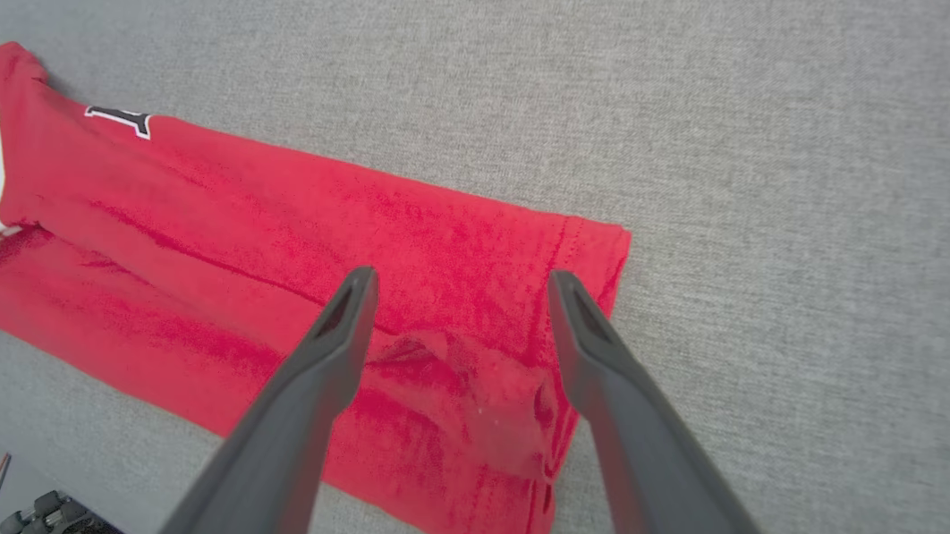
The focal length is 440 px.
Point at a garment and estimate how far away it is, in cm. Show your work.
Pixel: (190, 231)
Endpoints: (200, 424), (284, 149)
Apparent span = √((284 − 200)² + (424 − 149)²) = 288 px
True span ≈ 12.3 cm
Distance = focal length × true span ÷ apparent span = 440 × 12.3 ÷ 288 = 18.8 cm
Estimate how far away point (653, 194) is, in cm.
15.1
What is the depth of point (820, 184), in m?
0.137
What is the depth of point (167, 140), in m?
0.217
